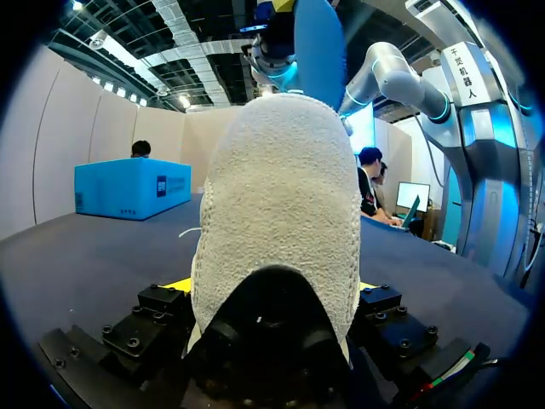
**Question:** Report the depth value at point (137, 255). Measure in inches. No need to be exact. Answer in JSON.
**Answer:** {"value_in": 7}

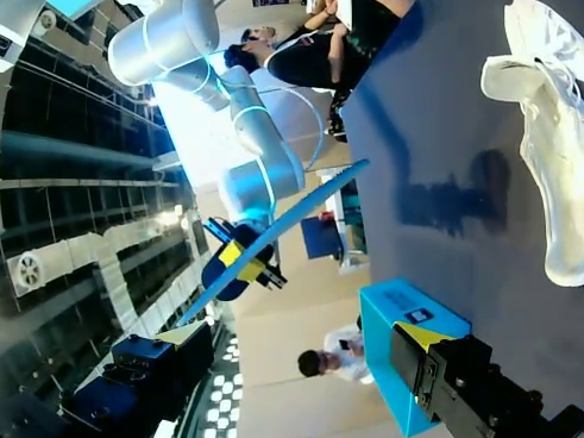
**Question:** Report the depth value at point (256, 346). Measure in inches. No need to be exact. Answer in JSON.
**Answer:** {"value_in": 97}

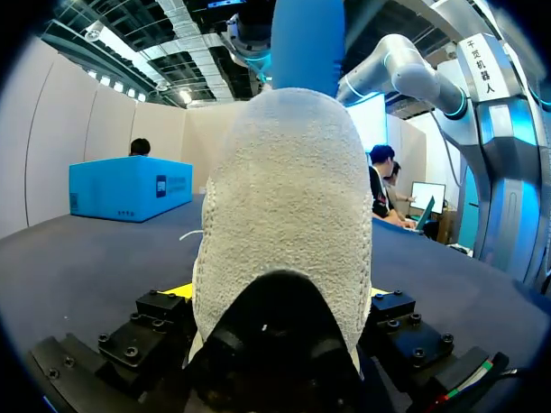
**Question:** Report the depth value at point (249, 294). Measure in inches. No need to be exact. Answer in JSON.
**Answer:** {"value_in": 2}

